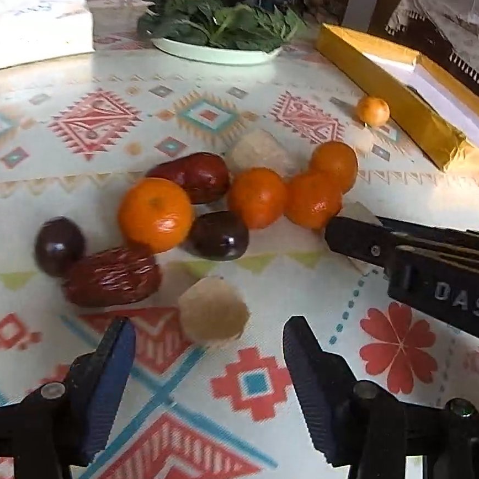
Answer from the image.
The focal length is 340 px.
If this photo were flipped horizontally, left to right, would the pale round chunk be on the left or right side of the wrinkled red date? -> left
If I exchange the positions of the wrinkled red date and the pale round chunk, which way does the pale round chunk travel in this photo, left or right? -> left
